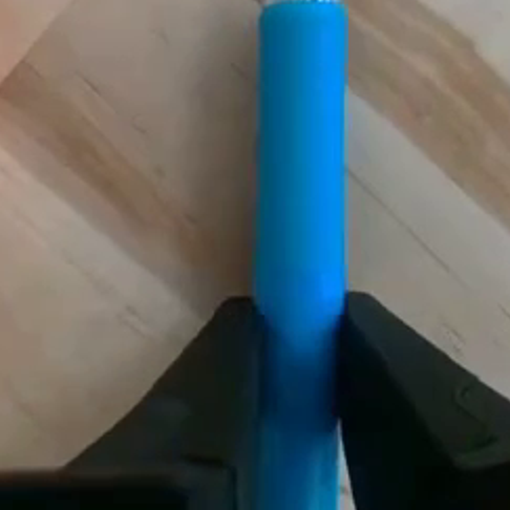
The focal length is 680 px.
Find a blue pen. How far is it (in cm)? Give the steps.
Pixel: (301, 145)
Opposite edges: (257, 240), (345, 240)
Size in pixels = 345 - 257 = 88 px
True size ~ 1.2 cm
Distance from the camera = focal length * true size / size in pixels = 680 * 1.2 / 88 = 9.3 cm
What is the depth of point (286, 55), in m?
0.09
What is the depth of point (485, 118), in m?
0.11
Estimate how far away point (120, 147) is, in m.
0.10
